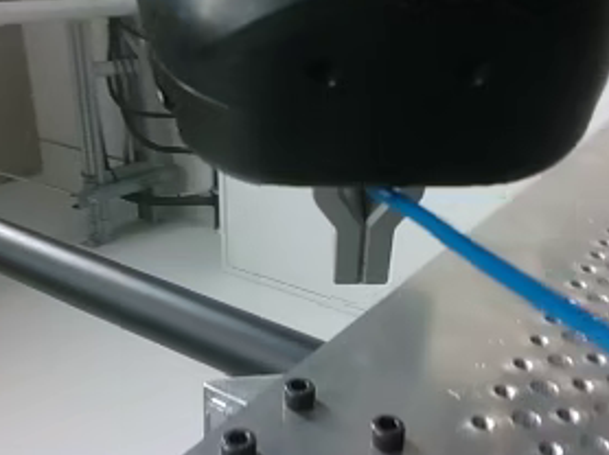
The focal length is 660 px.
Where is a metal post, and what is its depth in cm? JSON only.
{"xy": [213, 331], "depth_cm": 30.3}
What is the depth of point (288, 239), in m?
1.675
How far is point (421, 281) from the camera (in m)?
0.289
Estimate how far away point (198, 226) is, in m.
2.113
